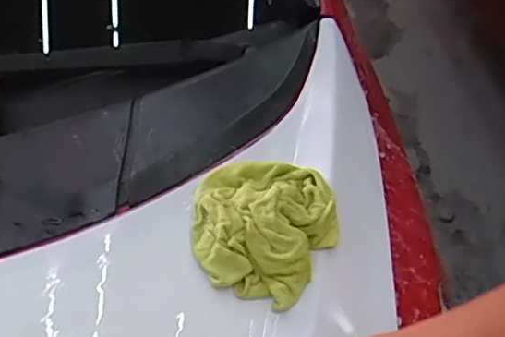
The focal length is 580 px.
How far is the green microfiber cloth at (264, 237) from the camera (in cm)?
57.0
